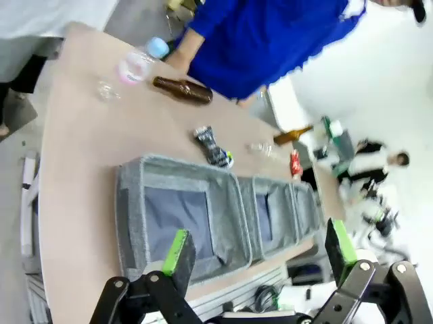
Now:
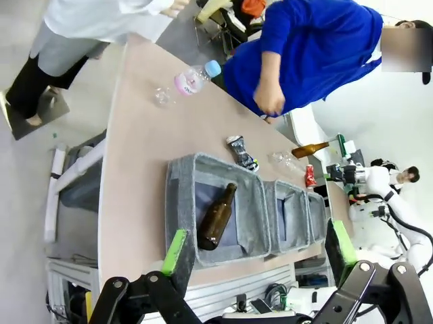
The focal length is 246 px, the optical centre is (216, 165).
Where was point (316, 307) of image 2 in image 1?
[311, 305]
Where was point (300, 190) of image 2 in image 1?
[284, 183]
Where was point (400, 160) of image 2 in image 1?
[391, 139]
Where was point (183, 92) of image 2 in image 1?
[127, 81]
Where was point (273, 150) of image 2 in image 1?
[251, 140]
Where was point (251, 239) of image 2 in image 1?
[229, 248]
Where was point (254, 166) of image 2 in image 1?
[227, 161]
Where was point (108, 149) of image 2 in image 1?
[44, 159]
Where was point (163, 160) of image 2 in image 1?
[110, 165]
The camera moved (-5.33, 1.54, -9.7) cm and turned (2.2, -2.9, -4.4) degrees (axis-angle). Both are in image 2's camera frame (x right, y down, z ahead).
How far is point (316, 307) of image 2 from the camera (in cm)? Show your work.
In image 1: (311, 305)
Lens distortion: too large to triangulate
Depth ~ 93.8 cm
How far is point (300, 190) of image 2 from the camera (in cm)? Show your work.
In image 1: (284, 183)
Lens distortion: small
Without the rotation = (284, 183) rotated by (-2.2, 2.9, 4.4) degrees = (296, 199)
Shift in y = 199 - 190 = 9 px, too small to triangulate
Depth ~ 88.9 cm
